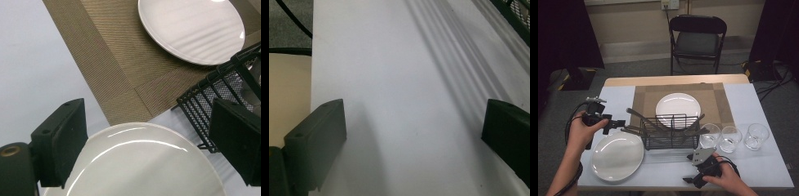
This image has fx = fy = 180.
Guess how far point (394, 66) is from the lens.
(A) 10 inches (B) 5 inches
B
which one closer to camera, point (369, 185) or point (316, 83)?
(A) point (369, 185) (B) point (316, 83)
A
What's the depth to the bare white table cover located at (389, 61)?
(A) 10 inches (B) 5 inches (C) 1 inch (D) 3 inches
B
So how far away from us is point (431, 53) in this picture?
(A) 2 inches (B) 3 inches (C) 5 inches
C
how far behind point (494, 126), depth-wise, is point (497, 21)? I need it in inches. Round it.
3 inches
